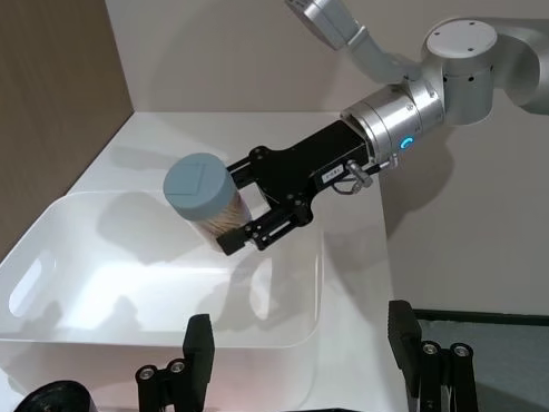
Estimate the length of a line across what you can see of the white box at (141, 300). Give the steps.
Physical span: about 21.5 cm
Edge pixels: (134, 408), (150, 192)
Apparent span = sqrt((150 - 134)^2 + (408 - 192)^2) = 217 px
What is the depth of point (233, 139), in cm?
80.4
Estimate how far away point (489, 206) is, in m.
0.945
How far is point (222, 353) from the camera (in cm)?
32.8
